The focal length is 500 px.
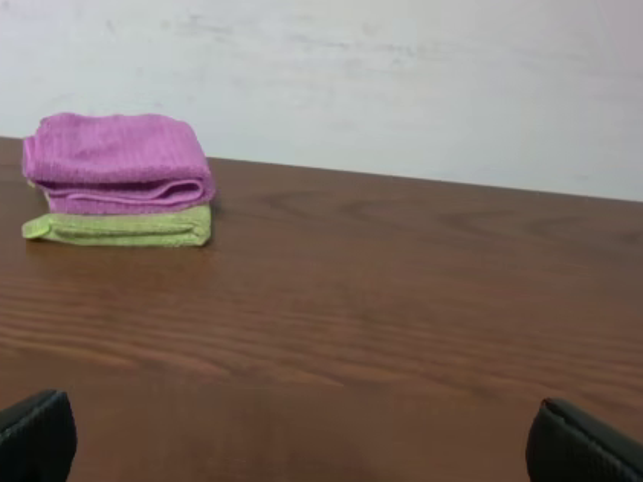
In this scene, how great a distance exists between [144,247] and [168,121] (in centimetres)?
13.1

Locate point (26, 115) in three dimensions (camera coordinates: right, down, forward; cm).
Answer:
(-36.3, -15.5, 59.1)

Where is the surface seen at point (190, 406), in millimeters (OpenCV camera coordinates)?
(-80, 101, 296)

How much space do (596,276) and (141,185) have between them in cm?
43.2

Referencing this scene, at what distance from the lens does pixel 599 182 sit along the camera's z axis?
66.9 cm

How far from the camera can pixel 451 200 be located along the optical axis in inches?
23.37

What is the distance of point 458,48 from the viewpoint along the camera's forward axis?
57.7 centimetres

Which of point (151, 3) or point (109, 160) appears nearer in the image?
point (109, 160)

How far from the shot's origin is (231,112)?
600mm

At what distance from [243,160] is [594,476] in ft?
1.897

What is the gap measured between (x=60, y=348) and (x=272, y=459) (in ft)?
0.533

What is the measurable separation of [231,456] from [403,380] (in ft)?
0.417

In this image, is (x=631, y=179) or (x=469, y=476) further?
(x=631, y=179)

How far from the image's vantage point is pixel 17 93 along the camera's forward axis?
0.579 meters

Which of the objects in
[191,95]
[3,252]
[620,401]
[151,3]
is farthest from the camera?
[191,95]

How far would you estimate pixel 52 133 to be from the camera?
43.1 centimetres

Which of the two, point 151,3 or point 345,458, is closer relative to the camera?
point 345,458

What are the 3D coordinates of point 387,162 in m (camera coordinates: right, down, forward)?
(0.083, -0.101, 0.641)

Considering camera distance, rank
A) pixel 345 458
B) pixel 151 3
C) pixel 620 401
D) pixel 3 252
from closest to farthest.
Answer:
pixel 345 458 < pixel 620 401 < pixel 3 252 < pixel 151 3

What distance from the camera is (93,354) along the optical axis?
0.320 metres

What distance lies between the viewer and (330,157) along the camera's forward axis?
0.634m

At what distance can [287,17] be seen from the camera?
0.553m

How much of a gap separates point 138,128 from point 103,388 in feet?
0.856
